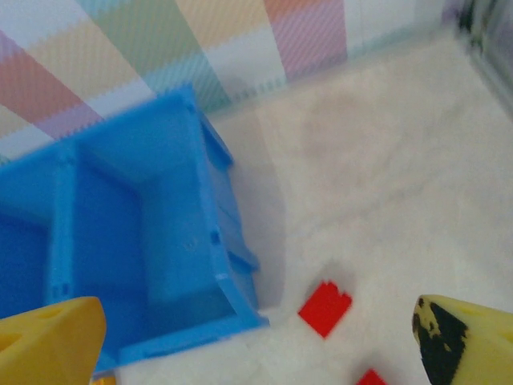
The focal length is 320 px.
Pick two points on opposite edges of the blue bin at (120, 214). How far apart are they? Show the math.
Actual size ≈ 23.8 cm
Edge pixels: (88, 129), (147, 358)
Size in the image = sqrt((147 - 88)^2 + (358 - 129)^2) = 236 px
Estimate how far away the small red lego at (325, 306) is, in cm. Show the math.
Actual size ≈ 3.9 cm
Edge pixels: (311, 326), (338, 291)
Size in the image = sqrt((338 - 311)^2 + (326 - 291)^2) = 44 px
Distance = focal length * actual size / size in the image = 320 * 3.9 / 44 = 28.4 cm
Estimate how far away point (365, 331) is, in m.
0.286
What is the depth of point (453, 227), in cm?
29.8
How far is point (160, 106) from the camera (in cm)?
32.2
